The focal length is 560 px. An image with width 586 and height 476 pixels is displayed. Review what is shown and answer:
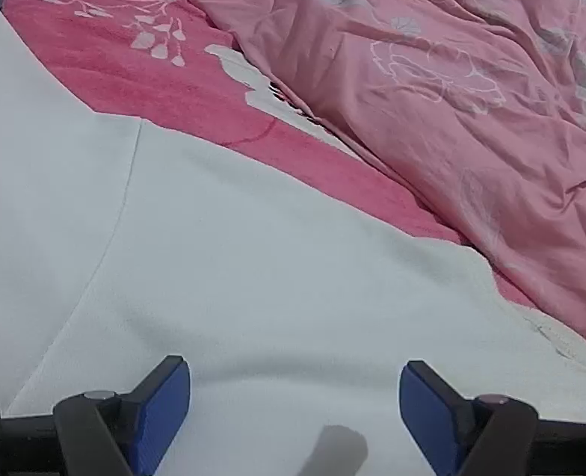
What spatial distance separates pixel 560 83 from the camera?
58.7cm

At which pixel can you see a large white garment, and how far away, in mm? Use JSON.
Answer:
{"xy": [215, 254], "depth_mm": 199}

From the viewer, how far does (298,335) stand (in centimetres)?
19.1

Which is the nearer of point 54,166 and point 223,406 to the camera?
point 223,406

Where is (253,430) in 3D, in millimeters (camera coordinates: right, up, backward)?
(-11, -55, -153)

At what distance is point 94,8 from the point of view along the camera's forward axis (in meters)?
0.353

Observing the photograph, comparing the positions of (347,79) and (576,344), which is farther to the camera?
(347,79)

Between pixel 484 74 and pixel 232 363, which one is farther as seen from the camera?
pixel 484 74

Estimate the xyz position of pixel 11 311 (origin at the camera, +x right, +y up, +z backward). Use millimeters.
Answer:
(-73, -19, -130)

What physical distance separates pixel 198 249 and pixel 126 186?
1.42 inches

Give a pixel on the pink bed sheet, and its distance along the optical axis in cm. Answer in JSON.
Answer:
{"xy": [140, 67], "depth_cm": 31.1}

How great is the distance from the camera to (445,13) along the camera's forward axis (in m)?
0.540

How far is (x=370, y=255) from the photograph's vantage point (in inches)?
10.27

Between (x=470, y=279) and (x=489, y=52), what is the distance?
0.323 m

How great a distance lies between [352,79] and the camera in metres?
0.444

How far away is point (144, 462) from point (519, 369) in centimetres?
20.0

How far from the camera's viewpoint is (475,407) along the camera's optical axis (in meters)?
0.099

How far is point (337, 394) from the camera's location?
179mm

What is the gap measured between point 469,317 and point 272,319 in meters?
0.117
